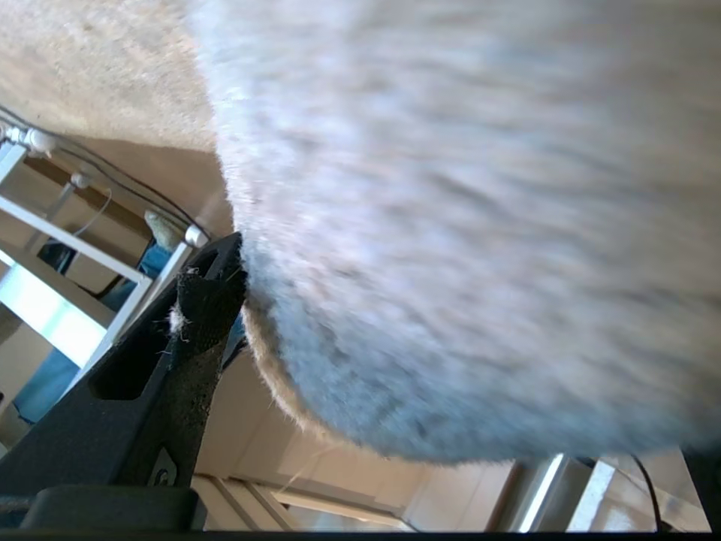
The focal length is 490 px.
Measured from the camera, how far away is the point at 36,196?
2.27 metres

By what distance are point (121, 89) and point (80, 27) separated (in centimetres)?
7.9

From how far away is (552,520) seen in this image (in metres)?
1.25

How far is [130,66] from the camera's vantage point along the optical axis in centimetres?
30.0

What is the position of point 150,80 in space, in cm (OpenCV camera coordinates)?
(-12.8, -11.6, 30.6)

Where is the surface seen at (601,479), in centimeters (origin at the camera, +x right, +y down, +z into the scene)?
(57.7, 50.3, 112.0)

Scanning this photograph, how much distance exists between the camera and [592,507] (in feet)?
3.75

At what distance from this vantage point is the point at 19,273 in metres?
1.50

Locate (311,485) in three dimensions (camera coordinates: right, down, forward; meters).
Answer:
(-0.305, 1.343, 3.028)

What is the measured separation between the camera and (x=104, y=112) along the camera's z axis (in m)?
0.48

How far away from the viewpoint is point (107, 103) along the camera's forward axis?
43.0cm

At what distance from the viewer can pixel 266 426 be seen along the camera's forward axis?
276.5cm

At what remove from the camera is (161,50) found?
0.819 ft
